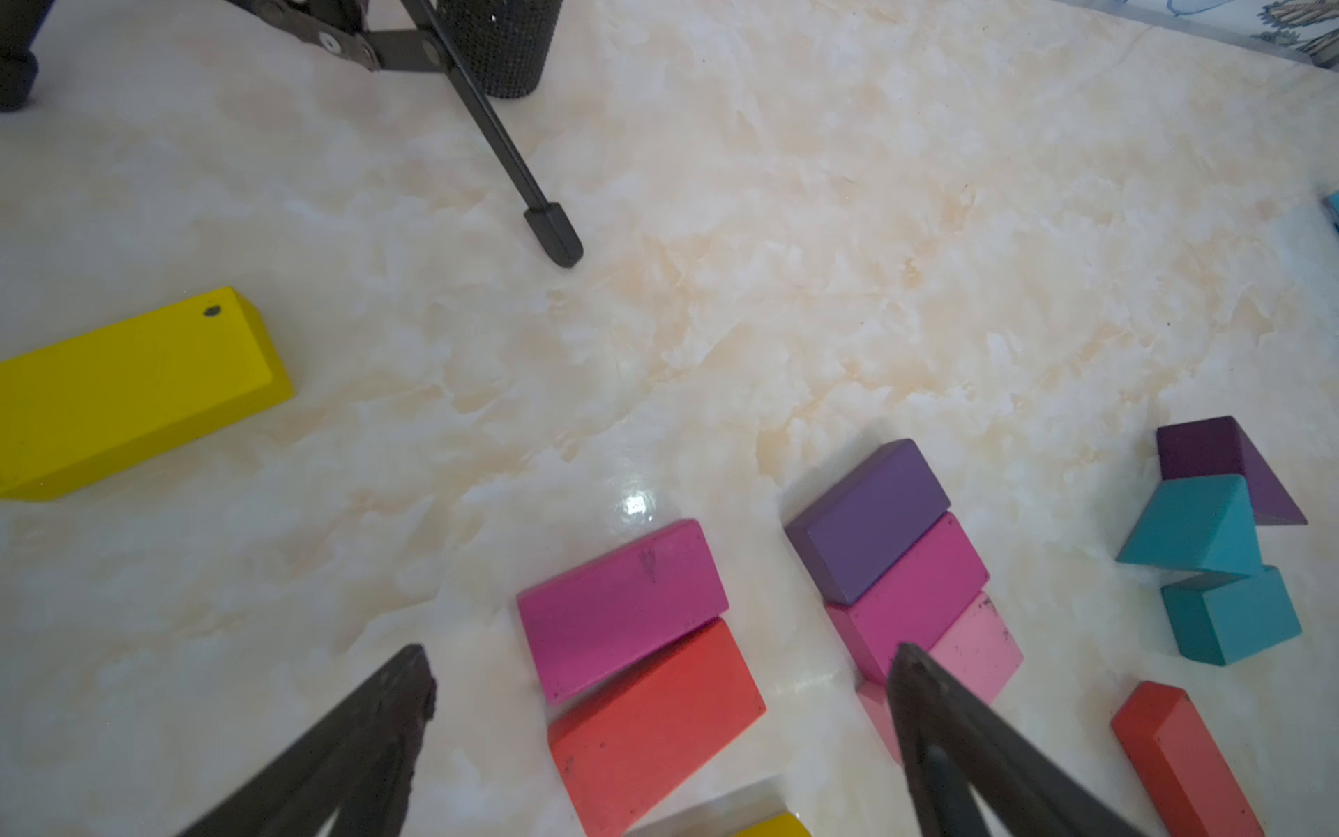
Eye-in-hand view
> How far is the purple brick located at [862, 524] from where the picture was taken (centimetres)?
17 centimetres
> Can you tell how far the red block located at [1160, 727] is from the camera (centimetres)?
18 centimetres
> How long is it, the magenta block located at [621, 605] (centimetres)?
6 centimetres
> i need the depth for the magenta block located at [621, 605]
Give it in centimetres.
14 centimetres
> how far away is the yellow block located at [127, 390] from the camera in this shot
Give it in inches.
5 inches
